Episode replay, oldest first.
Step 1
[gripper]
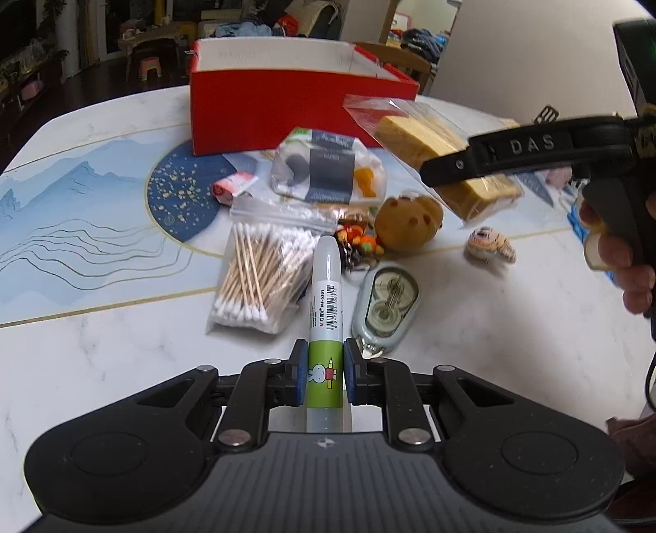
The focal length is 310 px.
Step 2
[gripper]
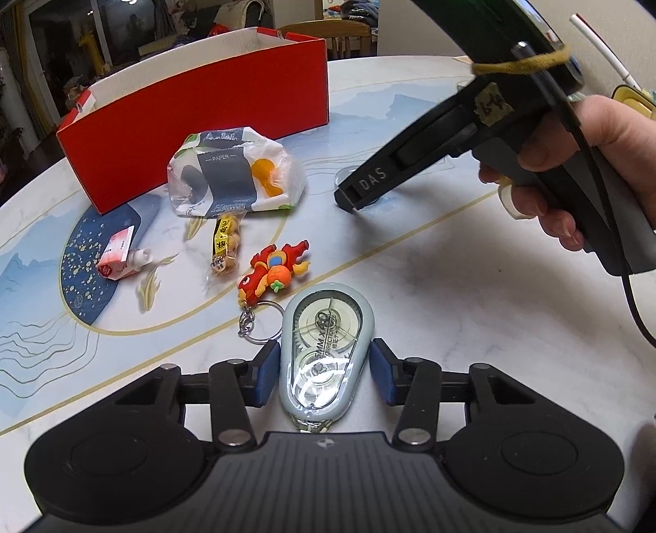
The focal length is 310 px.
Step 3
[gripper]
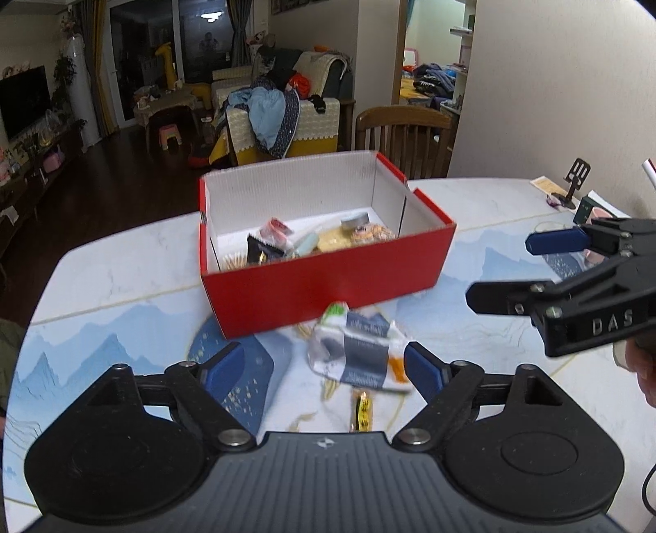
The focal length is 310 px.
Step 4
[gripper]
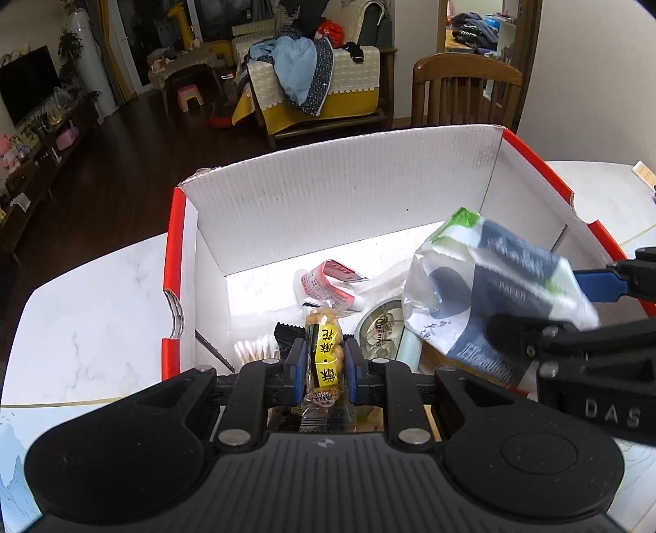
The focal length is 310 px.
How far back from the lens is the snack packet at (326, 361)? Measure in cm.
13.9

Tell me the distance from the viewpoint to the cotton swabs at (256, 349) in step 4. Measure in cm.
20.3

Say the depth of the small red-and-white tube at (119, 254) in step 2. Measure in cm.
18.9

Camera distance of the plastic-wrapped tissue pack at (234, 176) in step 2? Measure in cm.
23.1

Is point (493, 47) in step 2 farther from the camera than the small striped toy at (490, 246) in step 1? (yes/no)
No

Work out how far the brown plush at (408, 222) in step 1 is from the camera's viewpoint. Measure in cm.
24.7

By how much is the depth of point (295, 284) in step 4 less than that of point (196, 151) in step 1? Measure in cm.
5.1

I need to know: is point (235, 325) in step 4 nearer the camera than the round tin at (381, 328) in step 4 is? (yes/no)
No

